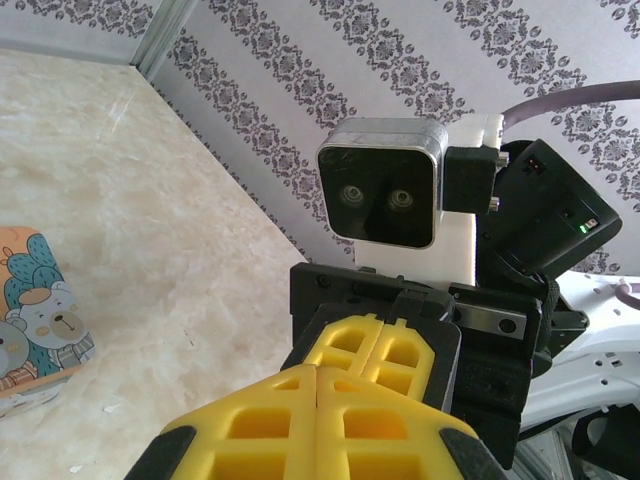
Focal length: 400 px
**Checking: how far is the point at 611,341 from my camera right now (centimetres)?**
29.0 cm

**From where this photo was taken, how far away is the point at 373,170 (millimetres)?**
134 mm

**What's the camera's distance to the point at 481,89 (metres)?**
0.613 m

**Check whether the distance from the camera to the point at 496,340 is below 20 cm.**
yes

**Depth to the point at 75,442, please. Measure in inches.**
12.3 in

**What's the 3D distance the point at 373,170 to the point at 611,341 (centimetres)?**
27.3 cm

